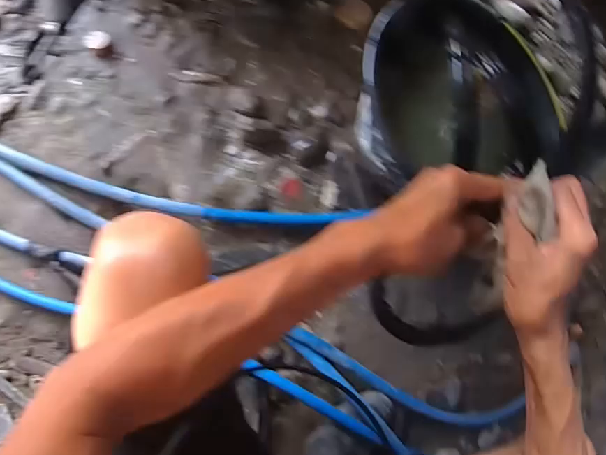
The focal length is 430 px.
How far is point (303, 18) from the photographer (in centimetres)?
63.9

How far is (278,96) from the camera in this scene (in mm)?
622

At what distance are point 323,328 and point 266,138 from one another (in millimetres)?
293

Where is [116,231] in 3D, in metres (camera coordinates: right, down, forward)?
(-0.143, 0.005, 0.309)

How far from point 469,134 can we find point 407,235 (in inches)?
8.30

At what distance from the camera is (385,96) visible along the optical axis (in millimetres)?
461

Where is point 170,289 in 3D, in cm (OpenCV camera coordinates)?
(-9.5, 4.6, 30.3)

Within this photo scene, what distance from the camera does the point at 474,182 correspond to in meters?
0.318

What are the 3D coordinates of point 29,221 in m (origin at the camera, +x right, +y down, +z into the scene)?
(-0.383, 0.000, 0.520)

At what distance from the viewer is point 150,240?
30.2 centimetres

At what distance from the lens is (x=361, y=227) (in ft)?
1.018

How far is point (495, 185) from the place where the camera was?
0.323 metres

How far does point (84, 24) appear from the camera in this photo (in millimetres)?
578

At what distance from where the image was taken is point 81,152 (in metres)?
0.552
